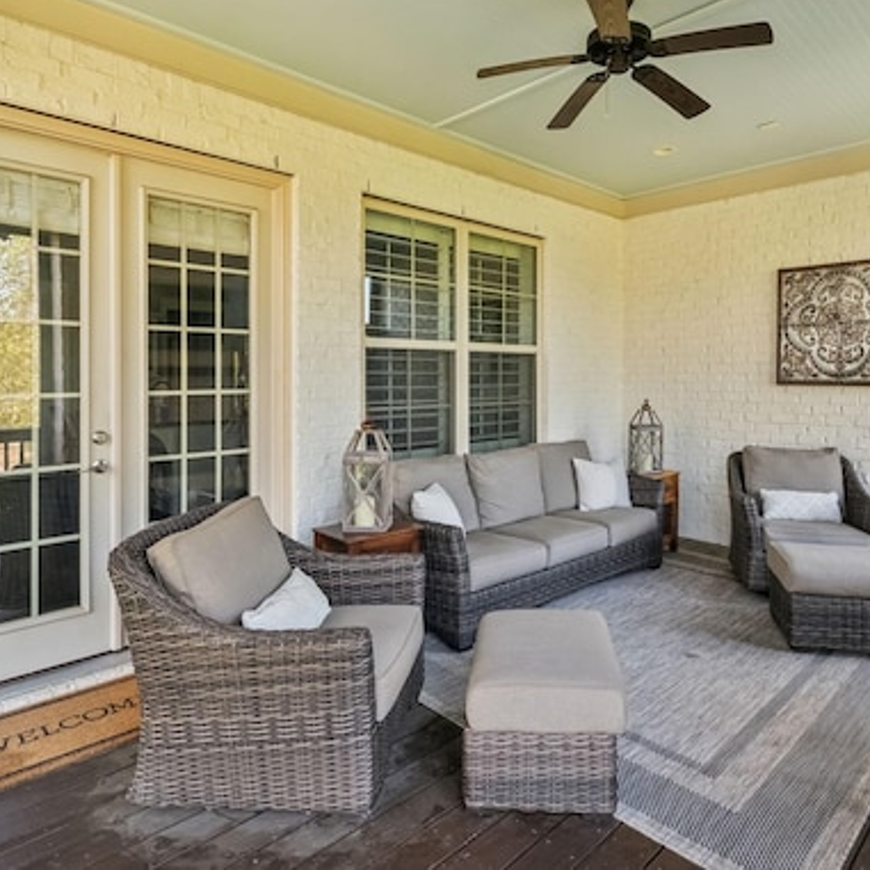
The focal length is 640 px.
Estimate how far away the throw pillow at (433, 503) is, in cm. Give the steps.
Edge pixels: (410, 513), (460, 513)
Physical span ≈ 28.4 cm
Span in the image = 460 - 410 = 50 px
Depth = focal length × physical span / span in the image = 640 × 28.4 / 50 = 363.5 cm
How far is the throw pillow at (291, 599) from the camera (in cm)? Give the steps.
Edge pixels: (242, 612), (331, 612)
Physical span ≈ 32.0 cm
Span in the image = 331 - 242 = 89 px
Depth = focal length × physical span / span in the image = 640 × 32.0 / 89 = 230.1 cm
